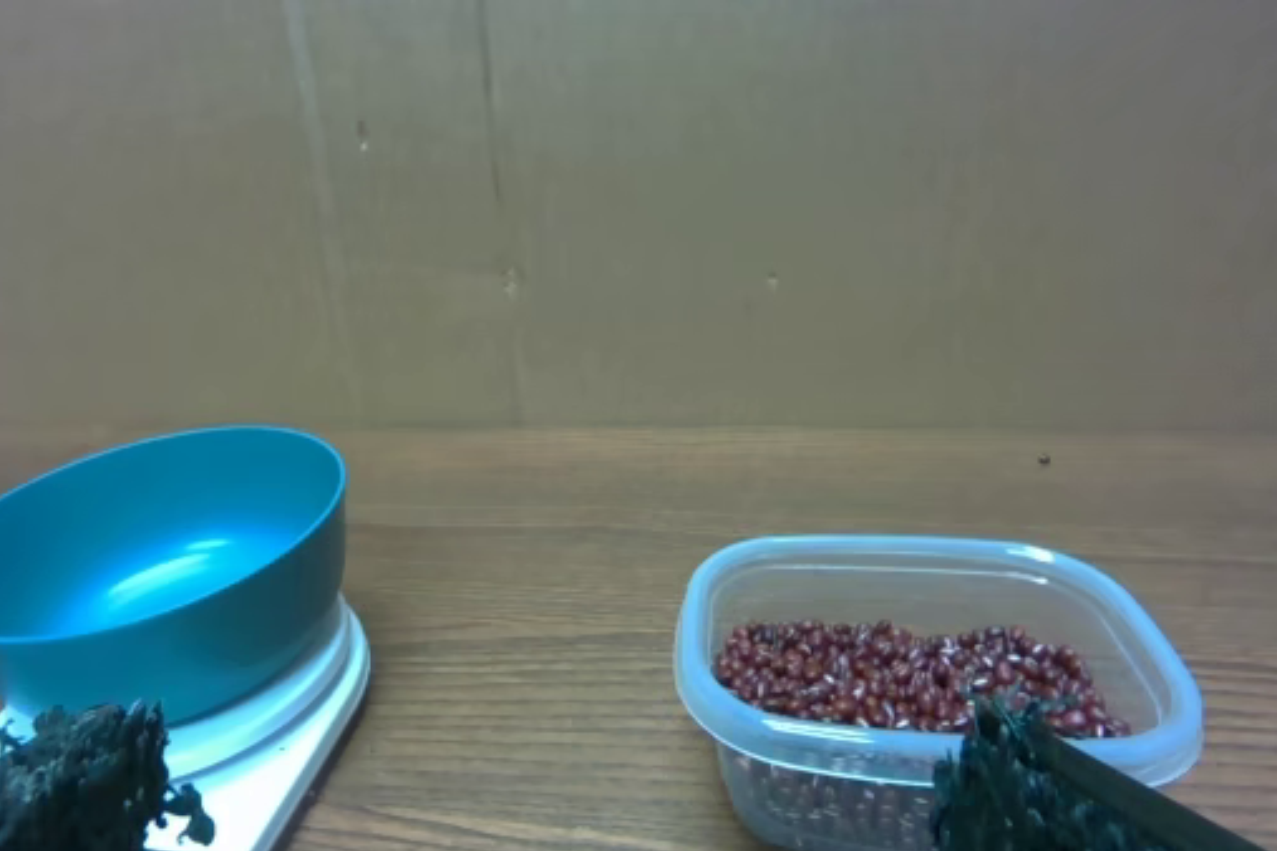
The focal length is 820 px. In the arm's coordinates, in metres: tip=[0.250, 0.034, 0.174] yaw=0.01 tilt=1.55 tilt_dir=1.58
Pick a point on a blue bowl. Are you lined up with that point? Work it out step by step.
Blue bowl: at (137, 580)
Going straight down, the gripper lands: below the picture
Error right in the picture: about -0.220 m
Error up in the picture: about 0.260 m
Picture right, in the arm's axes = (cos(yaw), sin(yaw)) = (cos(0.01), sin(0.01)) = (1.000, 0.010)
Picture up, in the arm's axes = (-sin(yaw), cos(yaw)) = (-0.010, 1.000)
Move = error right * picture right + error up * picture up = -0.220 * (1.000, 0.010) + 0.260 * (-0.010, 1.000) = (-0.223, 0.258) m
Goal = tip + move = (0.250, 0.034) + (-0.223, 0.258) = (0.027, 0.292) m
Distance to move = sqrt((-0.223)^2 + 0.258^2) = 0.341 m
Lined up (within 0.02 m)? 0.341 >= 0.02, so no
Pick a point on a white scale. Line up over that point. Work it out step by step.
White scale: at (250, 754)
Going straight down, the gripper lands: below the picture
Error right in the picture: about -0.134 m
Error up in the picture: about 0.163 m
Picture right, in the arm's axes = (cos(yaw), sin(yaw)) = (cos(0.01), sin(0.01)) = (1.000, 0.010)
Picture up, in the arm's axes = (-sin(yaw), cos(yaw)) = (-0.010, 1.000)
Move = error right * picture right + error up * picture up = -0.134 * (1.000, 0.010) + 0.163 * (-0.010, 1.000) = (-0.136, 0.162) m
Goal = tip + move = (0.250, 0.034) + (-0.136, 0.162) = (0.114, 0.196) m
Distance to move = sqrt((-0.136)^2 + 0.162^2) = 0.212 m
Lined up before moving (within 0.02 m)? 0.212 >= 0.02, so no
